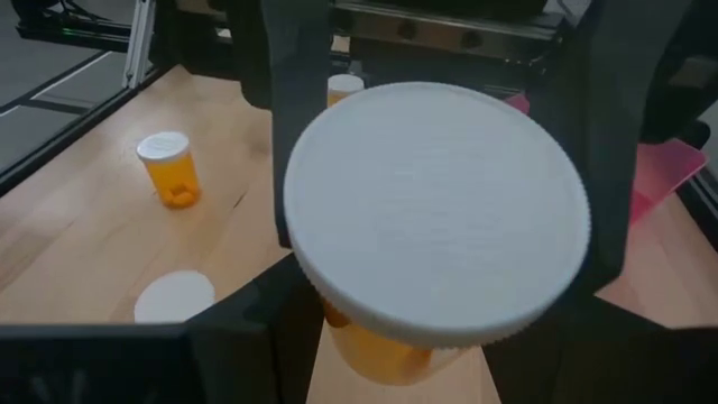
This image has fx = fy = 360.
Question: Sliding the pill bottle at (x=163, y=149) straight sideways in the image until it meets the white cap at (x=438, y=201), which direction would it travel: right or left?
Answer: Right.

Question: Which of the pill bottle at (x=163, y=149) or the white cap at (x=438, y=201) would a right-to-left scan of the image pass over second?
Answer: The pill bottle.

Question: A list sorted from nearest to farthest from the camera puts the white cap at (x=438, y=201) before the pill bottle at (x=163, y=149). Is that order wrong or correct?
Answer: Correct.

